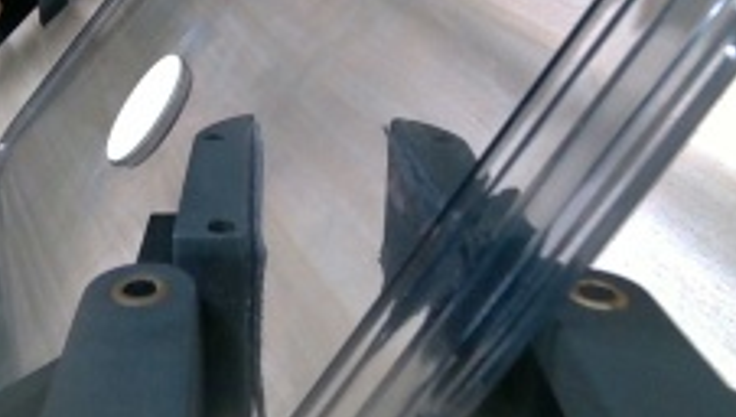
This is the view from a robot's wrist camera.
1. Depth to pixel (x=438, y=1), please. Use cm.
Depth: 21.0 cm.
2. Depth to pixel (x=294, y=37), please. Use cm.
Depth: 23.8 cm.
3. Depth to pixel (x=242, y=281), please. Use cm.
Depth: 7.7 cm.
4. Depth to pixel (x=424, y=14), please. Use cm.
Depth: 21.1 cm.
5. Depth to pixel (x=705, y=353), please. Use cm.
Depth: 13.6 cm.
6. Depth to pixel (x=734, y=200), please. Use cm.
Depth: 14.5 cm.
